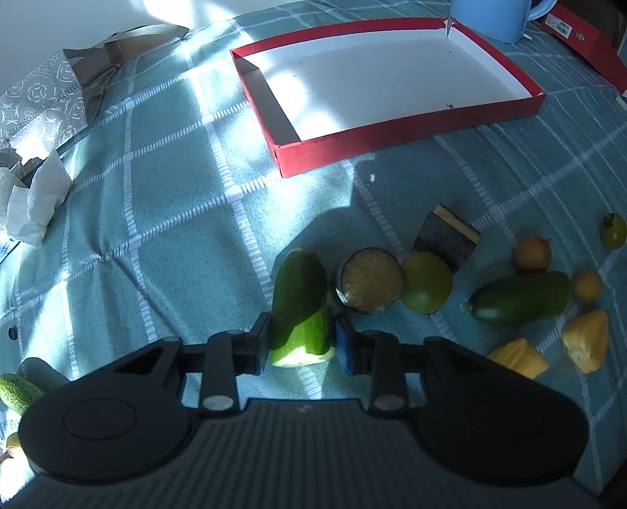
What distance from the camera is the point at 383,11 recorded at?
0.36m

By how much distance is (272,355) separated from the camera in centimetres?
13.6

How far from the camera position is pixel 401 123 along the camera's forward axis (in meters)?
0.20

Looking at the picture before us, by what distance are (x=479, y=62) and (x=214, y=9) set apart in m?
0.56

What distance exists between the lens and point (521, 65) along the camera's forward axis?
0.29m

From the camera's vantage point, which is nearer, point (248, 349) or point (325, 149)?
point (248, 349)

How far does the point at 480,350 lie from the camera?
15.4cm

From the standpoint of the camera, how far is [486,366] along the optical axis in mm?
67

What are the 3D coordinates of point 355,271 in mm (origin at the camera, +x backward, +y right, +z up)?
(-150, 27, -12)

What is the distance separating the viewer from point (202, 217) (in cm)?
20.8

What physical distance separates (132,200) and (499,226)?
30.3 cm

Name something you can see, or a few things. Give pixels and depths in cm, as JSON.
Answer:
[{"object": "table", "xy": [156, 235], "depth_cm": 20.6}, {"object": "empty red box", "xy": [411, 137], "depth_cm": 21.6}]

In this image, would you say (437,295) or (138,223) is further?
(138,223)

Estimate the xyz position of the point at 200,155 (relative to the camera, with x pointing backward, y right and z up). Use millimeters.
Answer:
(-236, -90, 81)

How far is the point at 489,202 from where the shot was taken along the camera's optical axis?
196 millimetres

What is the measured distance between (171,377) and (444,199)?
0.21m

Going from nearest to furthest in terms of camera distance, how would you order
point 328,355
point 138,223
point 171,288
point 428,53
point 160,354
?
point 160,354
point 328,355
point 171,288
point 138,223
point 428,53

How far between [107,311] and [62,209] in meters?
0.15
